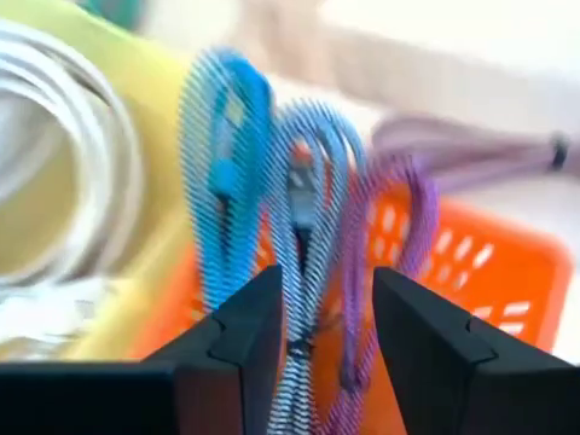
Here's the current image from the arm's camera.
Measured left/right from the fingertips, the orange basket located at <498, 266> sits 5.6 centimetres right.
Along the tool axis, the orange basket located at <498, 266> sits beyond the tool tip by 2.0 centimetres.
